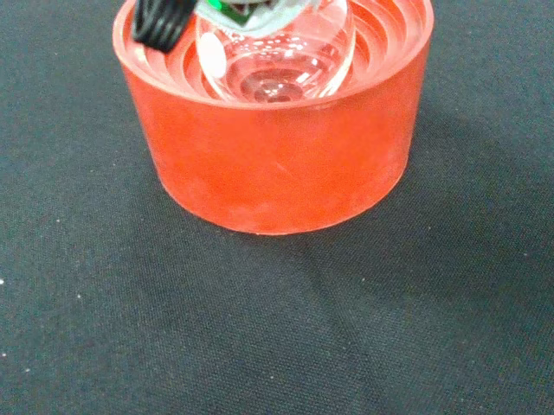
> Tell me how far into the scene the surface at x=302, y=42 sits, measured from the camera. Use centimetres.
16.4
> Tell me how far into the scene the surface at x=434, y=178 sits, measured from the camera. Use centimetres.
17.9
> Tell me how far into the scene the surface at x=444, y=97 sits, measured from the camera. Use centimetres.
20.8
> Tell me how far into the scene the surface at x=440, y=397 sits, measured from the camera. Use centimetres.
12.9
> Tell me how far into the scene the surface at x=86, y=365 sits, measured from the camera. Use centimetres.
14.0
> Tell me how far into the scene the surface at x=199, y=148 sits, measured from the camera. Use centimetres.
14.5
